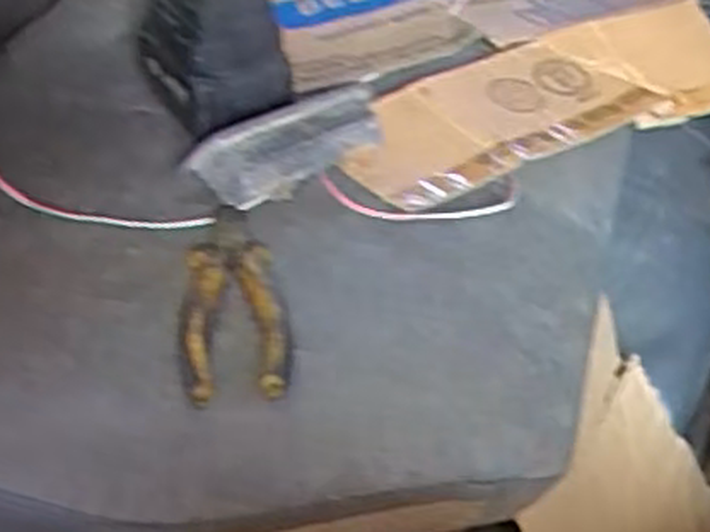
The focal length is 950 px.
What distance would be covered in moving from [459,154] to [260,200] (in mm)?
151

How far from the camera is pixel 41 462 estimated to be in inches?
17.54

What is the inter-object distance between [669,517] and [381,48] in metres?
0.46

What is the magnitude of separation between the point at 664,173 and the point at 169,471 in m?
0.68

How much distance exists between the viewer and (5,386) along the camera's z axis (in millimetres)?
471

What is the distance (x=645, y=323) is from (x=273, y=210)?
1.313 feet

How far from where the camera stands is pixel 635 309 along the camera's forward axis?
856 millimetres

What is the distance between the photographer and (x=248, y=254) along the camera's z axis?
549 millimetres

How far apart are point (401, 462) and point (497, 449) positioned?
0.05 metres

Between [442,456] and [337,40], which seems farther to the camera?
[337,40]

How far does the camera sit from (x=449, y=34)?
80.3 centimetres

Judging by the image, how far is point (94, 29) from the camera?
83.1 cm

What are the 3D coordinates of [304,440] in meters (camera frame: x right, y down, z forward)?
(-0.024, 0.084, 0.458)

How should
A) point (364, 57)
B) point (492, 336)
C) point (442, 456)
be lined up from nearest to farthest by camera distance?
1. point (442, 456)
2. point (492, 336)
3. point (364, 57)

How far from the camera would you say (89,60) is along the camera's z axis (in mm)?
793

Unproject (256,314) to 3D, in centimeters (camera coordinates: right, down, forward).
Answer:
(-5.3, 2.6, 51.7)

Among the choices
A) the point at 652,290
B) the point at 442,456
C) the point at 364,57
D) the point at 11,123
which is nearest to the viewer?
the point at 442,456

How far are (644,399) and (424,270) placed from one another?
30.3 centimetres

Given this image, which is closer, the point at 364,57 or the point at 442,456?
the point at 442,456

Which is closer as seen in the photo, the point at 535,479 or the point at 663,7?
the point at 535,479

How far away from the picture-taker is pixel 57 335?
1.643 ft

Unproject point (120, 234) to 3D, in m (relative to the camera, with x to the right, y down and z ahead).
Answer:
(-0.143, -0.019, 0.577)

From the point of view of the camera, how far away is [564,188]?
2.199 ft
